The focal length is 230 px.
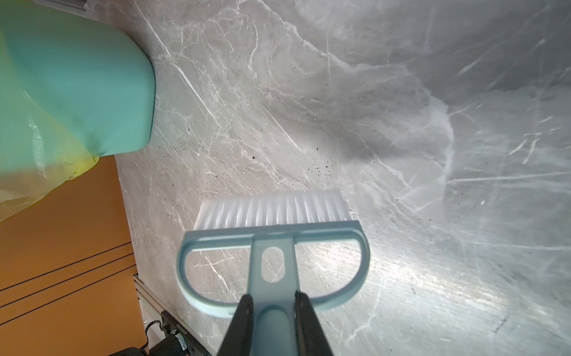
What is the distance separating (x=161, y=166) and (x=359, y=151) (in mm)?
382

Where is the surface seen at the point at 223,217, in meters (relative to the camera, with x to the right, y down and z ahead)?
(-0.036, 0.021, 0.126)

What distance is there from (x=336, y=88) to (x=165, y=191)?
382mm

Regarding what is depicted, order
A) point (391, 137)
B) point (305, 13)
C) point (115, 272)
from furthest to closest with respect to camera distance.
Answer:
point (115, 272)
point (305, 13)
point (391, 137)

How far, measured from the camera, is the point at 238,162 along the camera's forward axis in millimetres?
280

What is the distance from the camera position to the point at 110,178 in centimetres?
61.5

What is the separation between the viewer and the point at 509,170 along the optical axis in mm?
135

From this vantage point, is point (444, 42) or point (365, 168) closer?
point (444, 42)

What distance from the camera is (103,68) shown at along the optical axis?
12.33 inches

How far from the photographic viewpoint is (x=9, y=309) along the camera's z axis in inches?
19.44

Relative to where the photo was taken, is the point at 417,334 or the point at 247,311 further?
the point at 417,334

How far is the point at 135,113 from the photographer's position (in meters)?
0.37

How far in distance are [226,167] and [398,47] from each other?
0.22 m

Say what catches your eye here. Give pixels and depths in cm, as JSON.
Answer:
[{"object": "grey marble table", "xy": [413, 121], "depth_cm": 15.9}, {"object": "bin", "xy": [64, 86], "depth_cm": 27.9}, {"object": "light blue brush", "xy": [273, 232], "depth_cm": 11.3}]

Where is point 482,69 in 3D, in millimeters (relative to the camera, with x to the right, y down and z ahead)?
(111, -58, 134)

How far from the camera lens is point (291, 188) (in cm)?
23.5

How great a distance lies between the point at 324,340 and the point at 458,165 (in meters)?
0.14
